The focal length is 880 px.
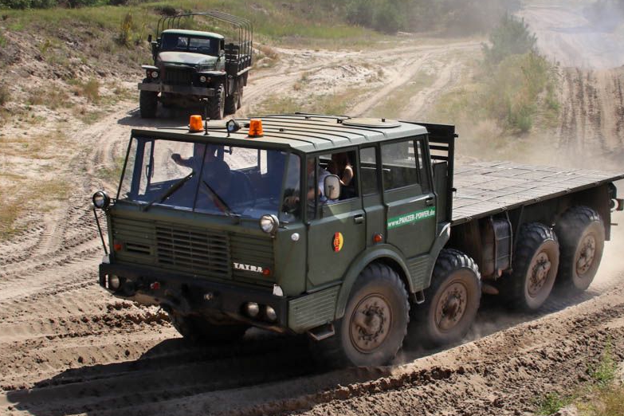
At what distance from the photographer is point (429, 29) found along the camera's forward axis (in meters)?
51.5

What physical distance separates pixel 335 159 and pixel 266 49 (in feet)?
87.2

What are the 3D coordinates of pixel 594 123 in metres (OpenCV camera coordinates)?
(6.51, -1.95, 20.05)

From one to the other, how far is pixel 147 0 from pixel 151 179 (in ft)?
152

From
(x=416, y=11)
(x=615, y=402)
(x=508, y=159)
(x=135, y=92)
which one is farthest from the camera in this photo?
(x=416, y=11)

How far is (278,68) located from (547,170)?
2048cm

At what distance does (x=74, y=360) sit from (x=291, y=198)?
102 inches

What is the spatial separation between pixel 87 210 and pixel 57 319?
5413mm

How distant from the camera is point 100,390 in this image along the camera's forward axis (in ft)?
23.2

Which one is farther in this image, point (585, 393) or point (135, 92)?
point (135, 92)

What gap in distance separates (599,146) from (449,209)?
11.8 metres

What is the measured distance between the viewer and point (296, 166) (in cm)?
667

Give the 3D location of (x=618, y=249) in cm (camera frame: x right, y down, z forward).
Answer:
(449, 60, 1282)

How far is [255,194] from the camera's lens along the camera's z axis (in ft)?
22.2

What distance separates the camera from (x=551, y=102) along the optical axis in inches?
829

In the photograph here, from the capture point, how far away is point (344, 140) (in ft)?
23.2

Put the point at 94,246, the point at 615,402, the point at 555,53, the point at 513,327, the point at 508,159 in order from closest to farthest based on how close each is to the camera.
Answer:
the point at 615,402
the point at 513,327
the point at 94,246
the point at 508,159
the point at 555,53

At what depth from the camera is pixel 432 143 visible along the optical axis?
854cm

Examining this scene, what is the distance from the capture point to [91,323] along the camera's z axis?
867cm

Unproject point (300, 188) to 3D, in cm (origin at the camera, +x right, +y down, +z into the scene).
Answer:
(-9, -15, 665)

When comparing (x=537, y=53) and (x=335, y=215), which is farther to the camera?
(x=537, y=53)

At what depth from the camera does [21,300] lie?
31.2 feet

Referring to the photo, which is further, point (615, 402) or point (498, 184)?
point (498, 184)
